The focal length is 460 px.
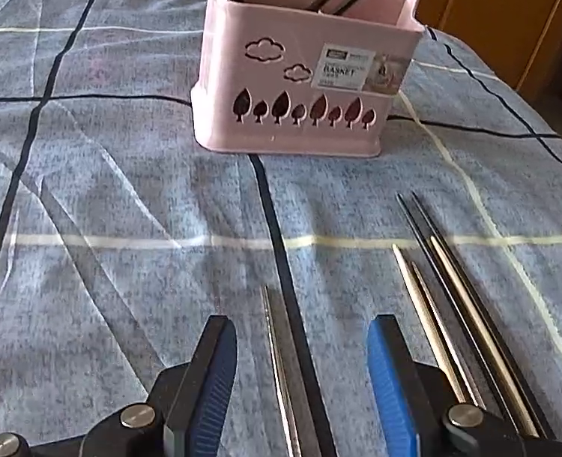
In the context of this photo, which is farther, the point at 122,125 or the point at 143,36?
the point at 143,36

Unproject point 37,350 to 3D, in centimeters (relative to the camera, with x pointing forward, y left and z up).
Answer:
(18.7, 11.2, -5.7)

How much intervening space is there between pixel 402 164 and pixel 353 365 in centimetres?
18.6

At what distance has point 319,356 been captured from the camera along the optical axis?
221 mm

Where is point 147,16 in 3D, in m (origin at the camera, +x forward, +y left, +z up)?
(0.475, 0.156, 0.241)

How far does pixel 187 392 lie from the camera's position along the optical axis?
0.295 ft

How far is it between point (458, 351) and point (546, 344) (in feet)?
0.23

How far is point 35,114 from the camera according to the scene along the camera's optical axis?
1.006ft

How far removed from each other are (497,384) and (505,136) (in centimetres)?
30.6

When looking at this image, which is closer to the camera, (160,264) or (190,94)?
(160,264)

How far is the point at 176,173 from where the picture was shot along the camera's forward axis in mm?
289

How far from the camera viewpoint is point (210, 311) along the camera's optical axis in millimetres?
226

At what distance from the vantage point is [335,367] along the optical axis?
21.7 centimetres

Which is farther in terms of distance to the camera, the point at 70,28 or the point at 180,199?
the point at 70,28

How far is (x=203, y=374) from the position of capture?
97 millimetres

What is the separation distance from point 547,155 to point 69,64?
0.49 m

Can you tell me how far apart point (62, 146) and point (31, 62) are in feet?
0.47

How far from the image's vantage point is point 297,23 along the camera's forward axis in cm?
26.8

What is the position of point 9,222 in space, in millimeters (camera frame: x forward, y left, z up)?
(234, 157, 2)

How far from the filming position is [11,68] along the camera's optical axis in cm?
34.8

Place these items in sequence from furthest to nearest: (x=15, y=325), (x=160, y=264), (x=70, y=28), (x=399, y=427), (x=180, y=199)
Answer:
(x=70, y=28) → (x=180, y=199) → (x=160, y=264) → (x=15, y=325) → (x=399, y=427)

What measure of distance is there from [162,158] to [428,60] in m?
0.42

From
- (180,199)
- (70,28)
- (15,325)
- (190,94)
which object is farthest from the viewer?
(70,28)
